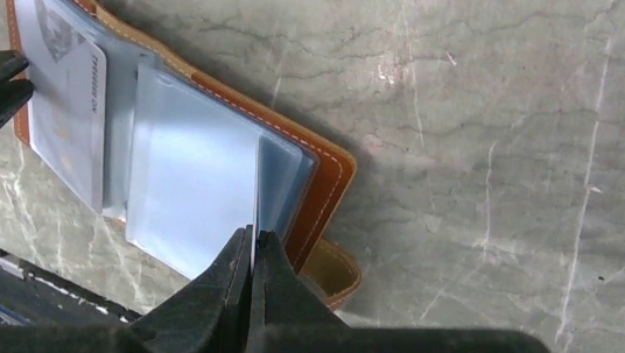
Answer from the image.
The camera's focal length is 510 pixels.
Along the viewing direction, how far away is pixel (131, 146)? Maybe 18.9 cm.
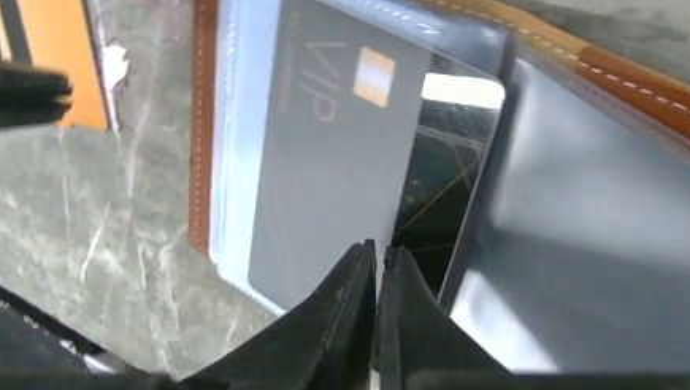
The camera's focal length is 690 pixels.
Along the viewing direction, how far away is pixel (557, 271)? Maybe 13.5 cm.
